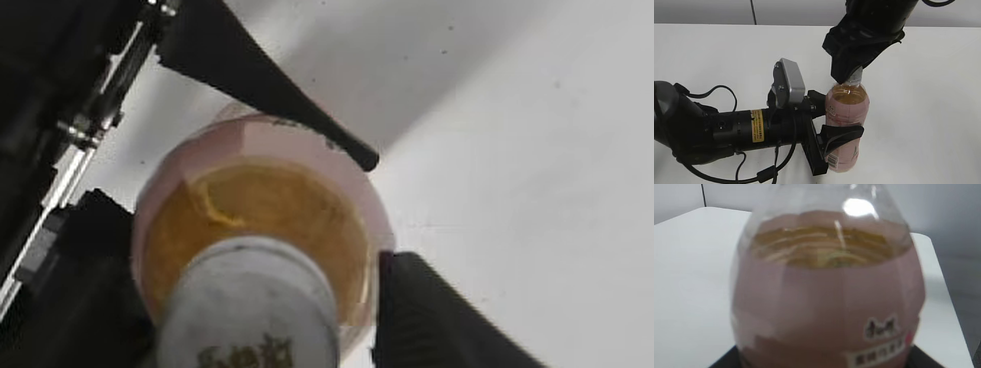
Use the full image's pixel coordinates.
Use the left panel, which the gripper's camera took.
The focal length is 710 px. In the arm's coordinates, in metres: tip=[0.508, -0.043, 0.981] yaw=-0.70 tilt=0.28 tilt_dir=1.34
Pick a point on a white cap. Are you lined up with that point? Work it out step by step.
White cap: pixel (247, 339)
Going straight down, the gripper lands at: (251, 309)
Error right in the picture ~ 0.002 m
Error up in the picture ~ 0.003 m
Picture right, in the arm's axes = (cos(yaw), sin(yaw)) = (cos(-0.70), sin(-0.70)) = (0.765, -0.644)
Picture up, in the arm's axes = (-sin(yaw), cos(yaw)) = (0.644, 0.765)
Move = error right * picture right + error up * picture up = 0.002 * (0.765, -0.644) + 0.003 * (0.644, 0.765) = (0.003, 0.001) m
Target = tip + move = (0.508, -0.043) + (0.003, 0.001) = (0.511, -0.042) m
Distance to move = sqrt(0.003**2 + 0.001**2) = 0.003 m
Lined up (within 0.02 m)? 0.003 < 0.02, so yes
